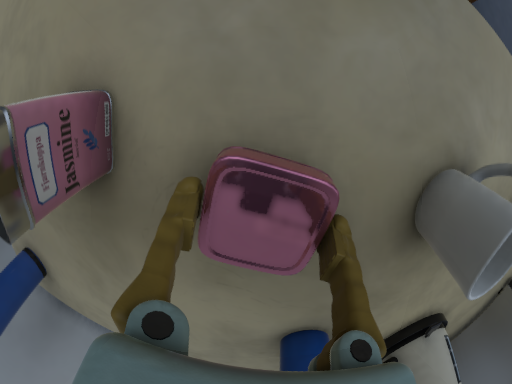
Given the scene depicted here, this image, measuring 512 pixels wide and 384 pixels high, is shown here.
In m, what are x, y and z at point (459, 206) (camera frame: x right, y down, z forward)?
(0.152, 0.011, 0.105)

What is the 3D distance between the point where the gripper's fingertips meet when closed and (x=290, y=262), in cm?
3.7

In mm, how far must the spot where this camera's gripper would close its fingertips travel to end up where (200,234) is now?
42

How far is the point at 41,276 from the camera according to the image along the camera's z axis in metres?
0.242

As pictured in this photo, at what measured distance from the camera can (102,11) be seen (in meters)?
0.095

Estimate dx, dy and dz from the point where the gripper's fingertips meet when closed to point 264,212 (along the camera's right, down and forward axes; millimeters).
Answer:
(0, -4, -16)

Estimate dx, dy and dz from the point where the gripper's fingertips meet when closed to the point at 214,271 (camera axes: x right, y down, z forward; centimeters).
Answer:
(-4.7, 6.5, 6.7)

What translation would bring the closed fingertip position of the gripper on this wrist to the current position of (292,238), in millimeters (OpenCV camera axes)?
(17, 13, -8)

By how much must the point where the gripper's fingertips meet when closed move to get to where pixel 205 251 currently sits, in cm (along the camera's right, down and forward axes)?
(-3.9, 2.4, -0.1)

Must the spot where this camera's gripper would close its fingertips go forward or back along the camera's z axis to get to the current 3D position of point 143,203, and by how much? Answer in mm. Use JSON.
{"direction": "forward", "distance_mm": 36}

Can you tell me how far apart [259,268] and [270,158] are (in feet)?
0.245

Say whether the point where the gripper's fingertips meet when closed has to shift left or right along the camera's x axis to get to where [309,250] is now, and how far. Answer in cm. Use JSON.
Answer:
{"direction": "right", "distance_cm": 2.9}

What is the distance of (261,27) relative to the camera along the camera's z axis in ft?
0.356

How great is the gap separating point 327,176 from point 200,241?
89 millimetres

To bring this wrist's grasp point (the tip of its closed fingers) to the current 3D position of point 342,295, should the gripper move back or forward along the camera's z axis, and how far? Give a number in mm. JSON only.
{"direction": "back", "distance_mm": 52}

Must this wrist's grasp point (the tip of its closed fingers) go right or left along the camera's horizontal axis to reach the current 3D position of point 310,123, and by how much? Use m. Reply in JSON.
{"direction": "right", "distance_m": 0.032}

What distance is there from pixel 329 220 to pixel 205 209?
73mm

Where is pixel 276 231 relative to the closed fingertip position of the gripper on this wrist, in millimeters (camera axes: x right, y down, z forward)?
(7, 8, -10)

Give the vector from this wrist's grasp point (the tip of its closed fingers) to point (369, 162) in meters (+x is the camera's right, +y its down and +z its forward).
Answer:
(0.082, -0.038, 0.010)

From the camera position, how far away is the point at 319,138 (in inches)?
5.51
